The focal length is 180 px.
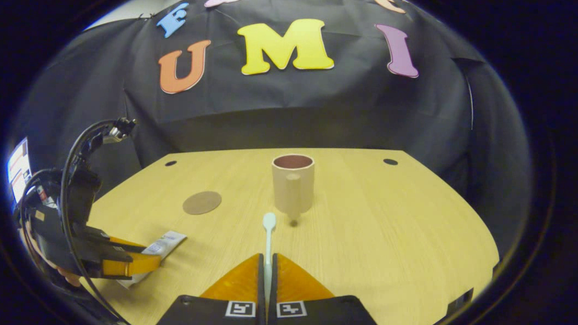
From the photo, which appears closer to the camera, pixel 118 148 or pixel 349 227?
pixel 349 227

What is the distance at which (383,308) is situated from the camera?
12.5 cm

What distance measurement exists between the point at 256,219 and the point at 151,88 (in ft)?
2.858

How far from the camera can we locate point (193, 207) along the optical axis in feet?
1.154

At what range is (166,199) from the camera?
1.278ft

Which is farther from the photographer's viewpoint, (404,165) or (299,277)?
(404,165)

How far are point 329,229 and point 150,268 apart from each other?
11.75 inches

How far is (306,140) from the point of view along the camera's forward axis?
686mm

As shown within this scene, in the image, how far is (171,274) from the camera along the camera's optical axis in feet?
0.575

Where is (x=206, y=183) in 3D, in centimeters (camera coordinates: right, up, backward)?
(-23.0, -6.0, -46.5)

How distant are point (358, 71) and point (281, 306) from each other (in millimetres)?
731

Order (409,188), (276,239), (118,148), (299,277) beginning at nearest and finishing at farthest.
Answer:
(299,277)
(276,239)
(409,188)
(118,148)

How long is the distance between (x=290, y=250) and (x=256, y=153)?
479 mm

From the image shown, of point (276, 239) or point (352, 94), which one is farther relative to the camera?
point (352, 94)

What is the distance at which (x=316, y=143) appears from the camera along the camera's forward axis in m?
0.689

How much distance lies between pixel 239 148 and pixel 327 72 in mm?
484

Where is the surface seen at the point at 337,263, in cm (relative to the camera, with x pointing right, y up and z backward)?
(7.5, -15.5, -21.1)

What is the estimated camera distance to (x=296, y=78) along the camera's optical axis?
0.594m

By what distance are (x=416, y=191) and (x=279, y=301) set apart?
1.523ft

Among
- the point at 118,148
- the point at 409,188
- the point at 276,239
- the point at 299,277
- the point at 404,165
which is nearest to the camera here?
the point at 299,277

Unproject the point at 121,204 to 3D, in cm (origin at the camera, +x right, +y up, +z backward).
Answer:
(-50.3, -11.7, -35.3)

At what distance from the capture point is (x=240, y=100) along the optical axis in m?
0.634

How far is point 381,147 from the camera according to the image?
680mm
